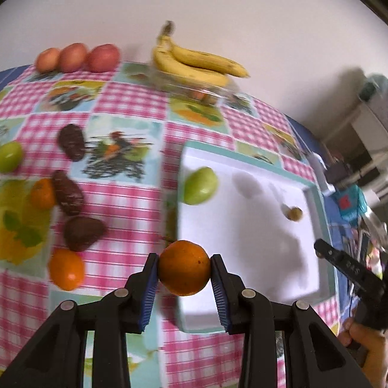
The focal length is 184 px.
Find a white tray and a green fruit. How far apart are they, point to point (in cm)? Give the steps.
White tray: at (254, 253), depth ≈ 22.5 cm
Green fruit: at (200, 185), depth ≈ 19.9 cm
Offset in the image plane ≈ 11.4 cm
Depth offset = 22.5 − 19.9 = 2.6 cm
Distance = √(offset in the image plane² + depth offset²) = √(11.4² + 2.6²) = 11.7 cm
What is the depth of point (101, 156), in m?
0.215
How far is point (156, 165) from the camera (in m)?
0.235
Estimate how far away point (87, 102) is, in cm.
23.8
